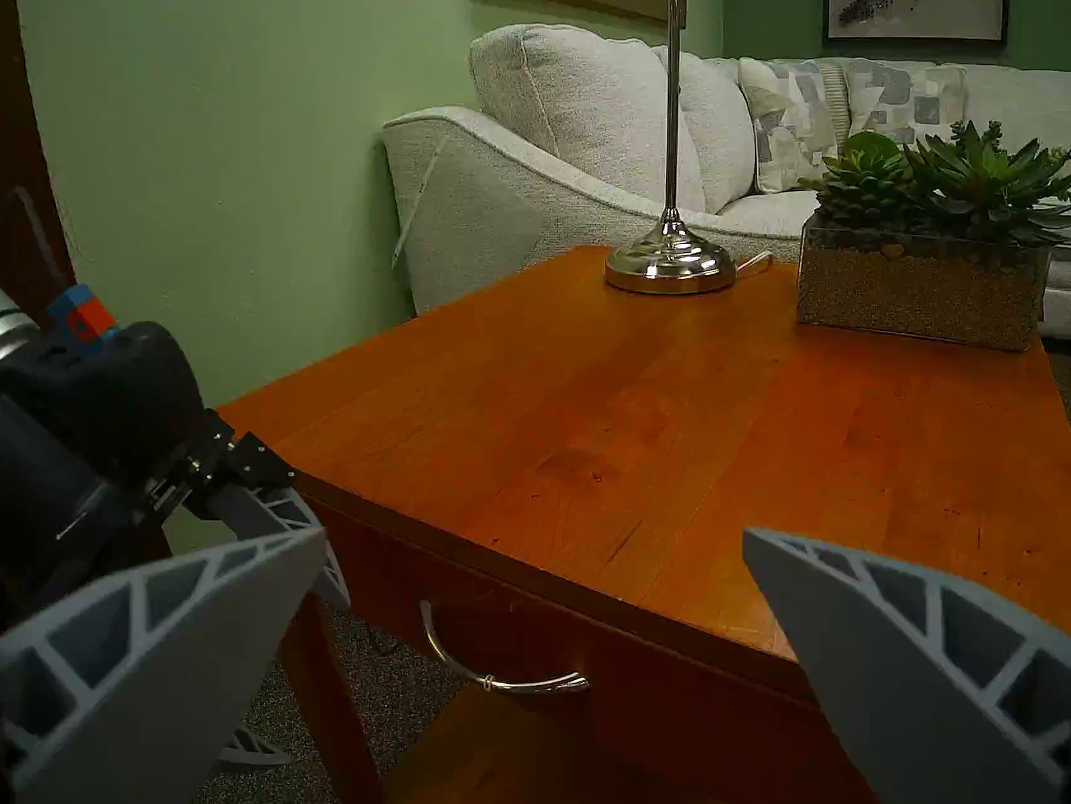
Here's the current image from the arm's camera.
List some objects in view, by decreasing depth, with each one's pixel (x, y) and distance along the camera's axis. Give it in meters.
- patterned throw pillow: [908, 102], 2.161 m
- patterned throw pillow: [799, 111], 1.978 m
- green succulent planter: [978, 293], 0.471 m

